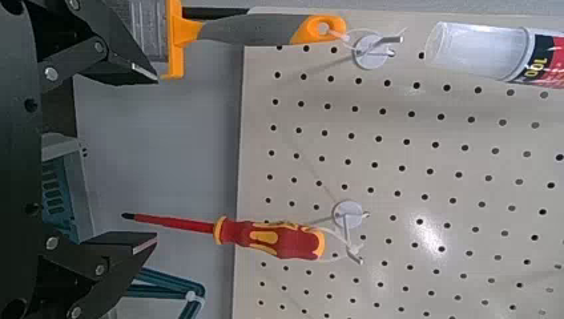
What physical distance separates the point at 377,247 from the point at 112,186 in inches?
14.71

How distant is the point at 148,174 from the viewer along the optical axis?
1.321ft

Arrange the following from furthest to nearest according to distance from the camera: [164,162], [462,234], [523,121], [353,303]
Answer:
[164,162] > [353,303] > [462,234] > [523,121]

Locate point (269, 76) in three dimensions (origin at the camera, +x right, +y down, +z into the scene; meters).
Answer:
(-0.016, -0.095, 0.317)

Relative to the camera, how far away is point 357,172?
1.056ft

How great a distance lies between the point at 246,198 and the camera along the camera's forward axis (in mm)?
355

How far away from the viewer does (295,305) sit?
14.73 inches

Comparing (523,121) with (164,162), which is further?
(164,162)

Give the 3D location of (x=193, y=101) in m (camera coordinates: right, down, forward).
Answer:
(-0.114, -0.078, 0.365)

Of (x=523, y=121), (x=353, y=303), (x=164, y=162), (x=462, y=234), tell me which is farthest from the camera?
(x=164, y=162)

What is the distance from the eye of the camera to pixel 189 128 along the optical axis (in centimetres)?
37.4

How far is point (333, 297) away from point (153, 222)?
234mm

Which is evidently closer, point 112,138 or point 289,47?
point 289,47

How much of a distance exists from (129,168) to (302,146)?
0.252 meters

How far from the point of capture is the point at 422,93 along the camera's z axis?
293 millimetres

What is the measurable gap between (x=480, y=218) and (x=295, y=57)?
0.264 meters

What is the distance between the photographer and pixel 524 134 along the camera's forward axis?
0.930 ft

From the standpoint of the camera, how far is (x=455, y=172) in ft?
0.994

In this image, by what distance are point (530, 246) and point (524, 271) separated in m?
0.031

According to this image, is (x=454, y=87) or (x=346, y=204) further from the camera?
(x=346, y=204)

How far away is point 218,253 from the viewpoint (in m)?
0.413

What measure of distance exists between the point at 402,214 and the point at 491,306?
0.150m

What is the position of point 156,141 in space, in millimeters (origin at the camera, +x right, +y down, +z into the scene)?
(-171, -29, 387)
